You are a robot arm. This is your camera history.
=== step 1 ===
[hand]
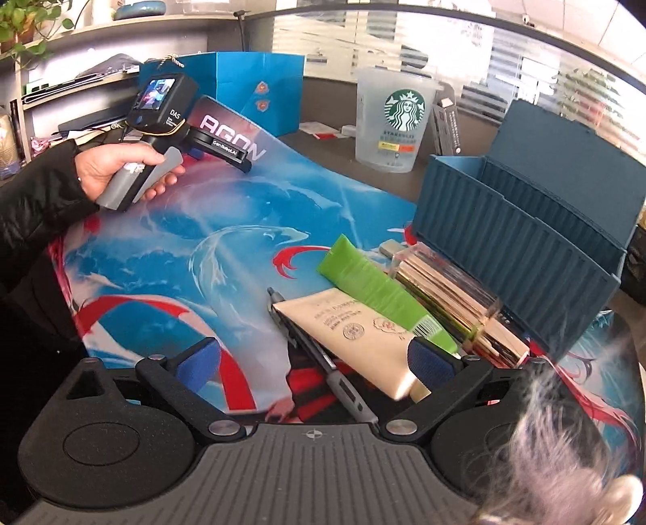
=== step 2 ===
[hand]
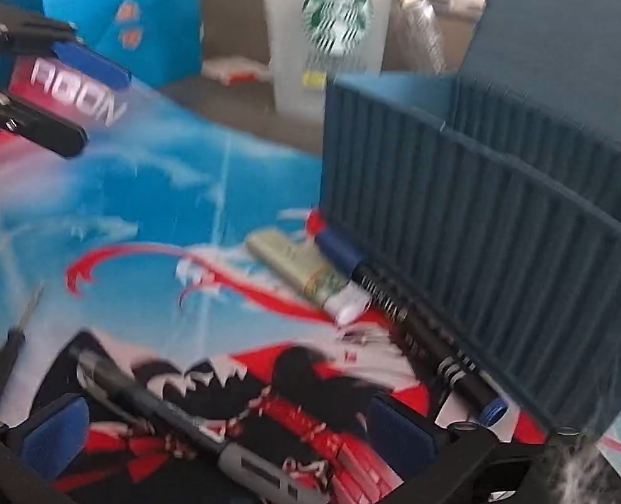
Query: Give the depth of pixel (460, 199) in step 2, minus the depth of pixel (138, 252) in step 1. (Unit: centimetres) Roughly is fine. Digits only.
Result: -7
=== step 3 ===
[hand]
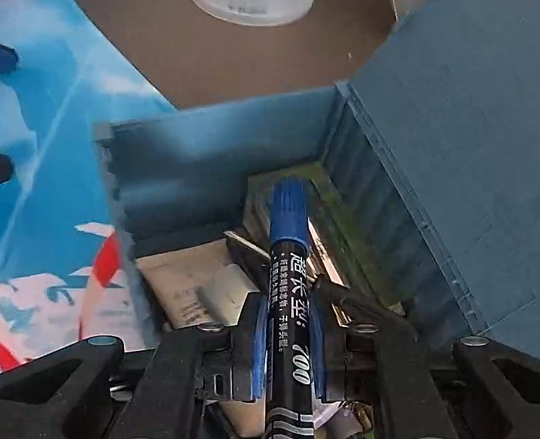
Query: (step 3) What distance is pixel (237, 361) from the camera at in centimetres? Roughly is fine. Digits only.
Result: 10
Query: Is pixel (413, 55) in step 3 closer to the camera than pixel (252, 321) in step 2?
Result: Yes.
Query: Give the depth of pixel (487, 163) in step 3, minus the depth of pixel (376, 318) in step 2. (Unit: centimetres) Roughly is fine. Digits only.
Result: -7
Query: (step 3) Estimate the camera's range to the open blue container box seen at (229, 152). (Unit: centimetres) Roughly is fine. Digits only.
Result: 22
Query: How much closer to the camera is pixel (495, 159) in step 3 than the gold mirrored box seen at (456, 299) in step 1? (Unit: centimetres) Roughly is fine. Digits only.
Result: 4
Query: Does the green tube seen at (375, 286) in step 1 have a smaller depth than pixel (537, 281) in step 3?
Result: No.
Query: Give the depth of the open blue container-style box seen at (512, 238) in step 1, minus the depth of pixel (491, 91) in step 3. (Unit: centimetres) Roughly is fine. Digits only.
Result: 6
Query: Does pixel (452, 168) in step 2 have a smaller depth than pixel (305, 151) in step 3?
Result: Yes.
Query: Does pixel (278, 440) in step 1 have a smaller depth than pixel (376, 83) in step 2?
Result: Yes.
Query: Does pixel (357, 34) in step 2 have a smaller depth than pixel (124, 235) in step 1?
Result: No.
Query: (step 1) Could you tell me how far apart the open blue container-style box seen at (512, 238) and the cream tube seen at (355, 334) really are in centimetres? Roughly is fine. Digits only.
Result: 16
